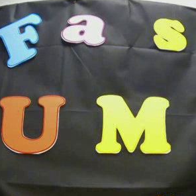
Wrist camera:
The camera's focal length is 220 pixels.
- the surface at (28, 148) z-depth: 0.874m.
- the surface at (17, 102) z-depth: 0.941m.
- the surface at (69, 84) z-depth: 0.980m.
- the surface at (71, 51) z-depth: 1.032m.
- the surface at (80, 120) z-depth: 0.929m.
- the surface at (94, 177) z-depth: 0.846m.
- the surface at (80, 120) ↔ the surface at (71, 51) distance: 0.397m.
